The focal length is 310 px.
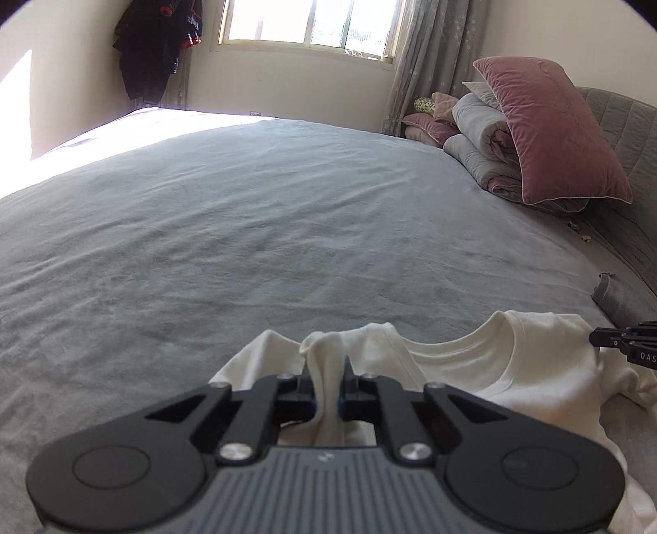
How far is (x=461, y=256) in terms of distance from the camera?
0.448 meters

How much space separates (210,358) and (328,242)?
0.227 m

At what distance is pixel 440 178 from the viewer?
2.710ft

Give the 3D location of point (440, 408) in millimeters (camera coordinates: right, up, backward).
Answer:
(32, -33, -78)

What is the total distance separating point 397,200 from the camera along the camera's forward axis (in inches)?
22.95

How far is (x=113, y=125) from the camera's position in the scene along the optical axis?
0.884 metres

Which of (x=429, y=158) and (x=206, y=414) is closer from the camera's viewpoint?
(x=206, y=414)

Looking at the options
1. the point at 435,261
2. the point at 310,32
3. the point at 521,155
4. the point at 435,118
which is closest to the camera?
the point at 435,261

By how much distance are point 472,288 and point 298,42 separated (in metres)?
2.444

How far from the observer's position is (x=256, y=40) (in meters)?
1.718

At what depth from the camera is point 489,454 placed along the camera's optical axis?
5.4 centimetres

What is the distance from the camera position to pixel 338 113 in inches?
82.64

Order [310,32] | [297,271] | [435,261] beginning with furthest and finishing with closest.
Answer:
[310,32]
[435,261]
[297,271]

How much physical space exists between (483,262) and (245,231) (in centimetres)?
36.5

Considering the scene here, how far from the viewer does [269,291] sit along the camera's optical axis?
0.304 meters

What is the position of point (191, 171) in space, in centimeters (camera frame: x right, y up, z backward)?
(-26.7, 23.5, -53.8)

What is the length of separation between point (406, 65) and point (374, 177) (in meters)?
1.782

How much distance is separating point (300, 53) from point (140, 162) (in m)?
1.957

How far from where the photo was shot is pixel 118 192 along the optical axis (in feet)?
1.418

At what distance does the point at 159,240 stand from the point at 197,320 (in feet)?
0.500

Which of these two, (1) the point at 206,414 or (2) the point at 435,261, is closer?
(1) the point at 206,414

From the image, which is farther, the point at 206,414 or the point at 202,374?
the point at 202,374

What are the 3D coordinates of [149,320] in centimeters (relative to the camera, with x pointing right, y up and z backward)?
(-15.7, -2.7, -24.0)
